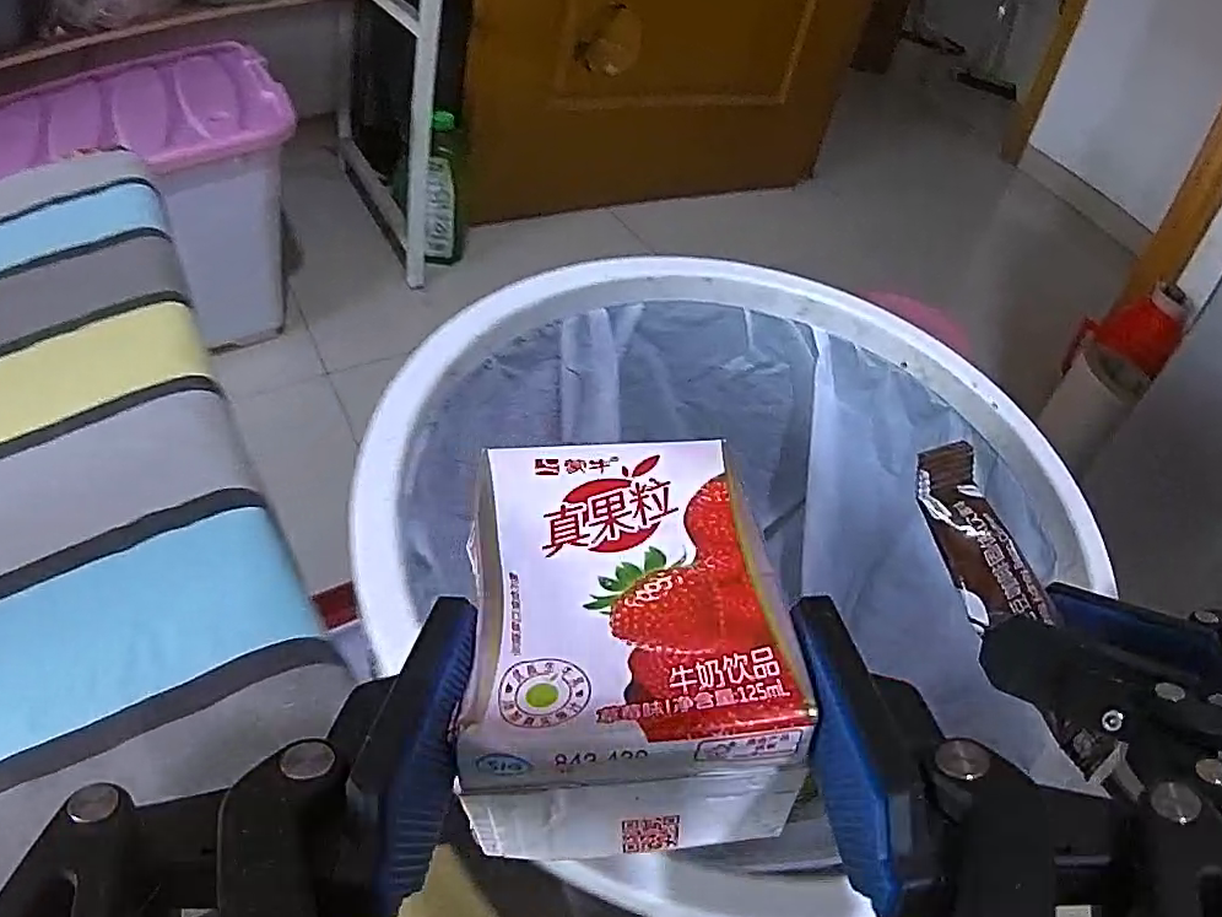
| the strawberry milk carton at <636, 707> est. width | 5 cm |
